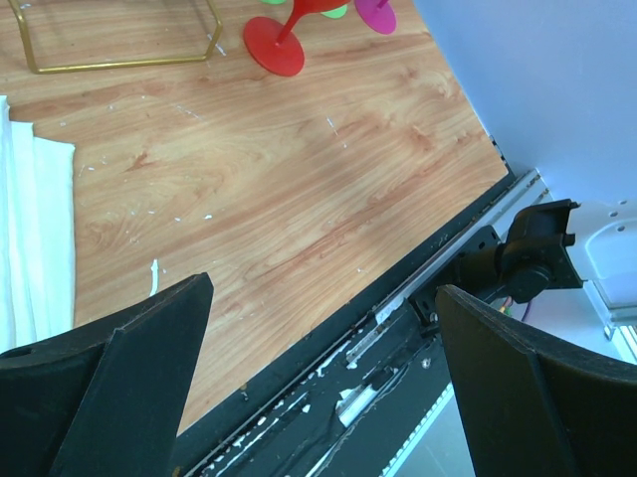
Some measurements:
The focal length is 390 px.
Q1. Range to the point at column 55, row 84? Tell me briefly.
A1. I'd estimate 30 centimetres.

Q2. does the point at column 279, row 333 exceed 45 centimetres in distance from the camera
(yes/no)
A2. no

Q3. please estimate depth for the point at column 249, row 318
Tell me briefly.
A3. Looks like 34 centimetres.

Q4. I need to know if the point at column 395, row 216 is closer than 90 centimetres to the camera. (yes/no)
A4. yes

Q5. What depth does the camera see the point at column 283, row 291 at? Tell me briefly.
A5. 36 centimetres.

